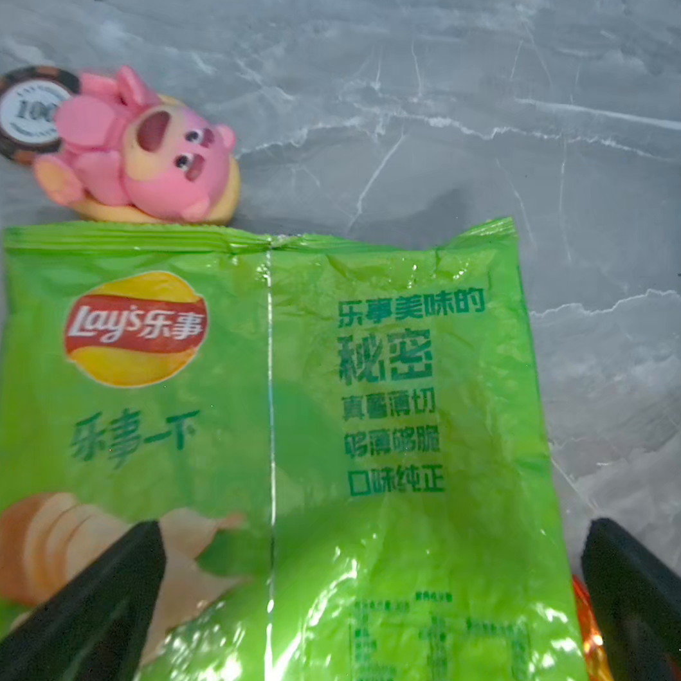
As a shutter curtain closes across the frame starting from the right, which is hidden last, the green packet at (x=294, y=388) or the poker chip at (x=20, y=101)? the poker chip
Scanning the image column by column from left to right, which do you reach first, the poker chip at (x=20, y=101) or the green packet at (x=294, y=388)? the poker chip
